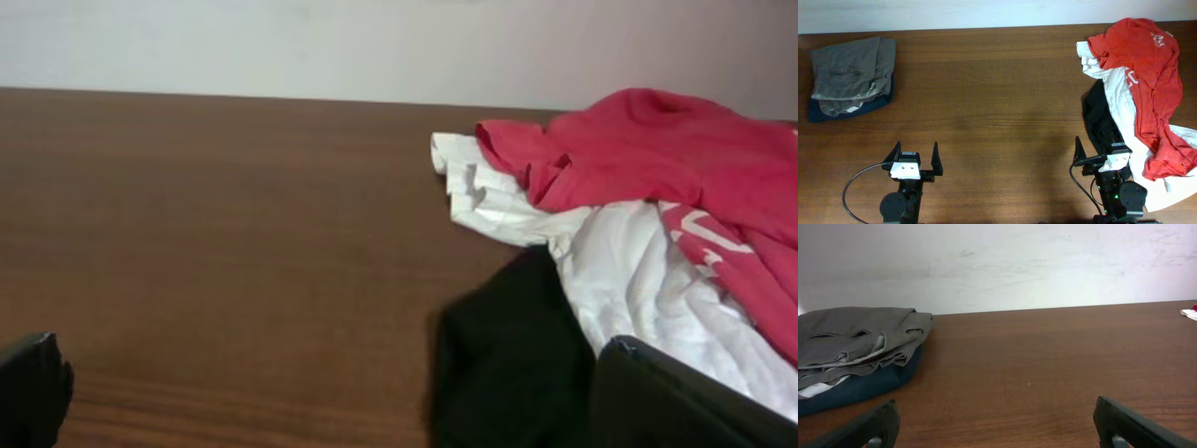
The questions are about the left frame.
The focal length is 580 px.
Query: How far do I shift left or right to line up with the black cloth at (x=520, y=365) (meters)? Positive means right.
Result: 0.093
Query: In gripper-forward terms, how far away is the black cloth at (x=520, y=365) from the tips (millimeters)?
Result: 141
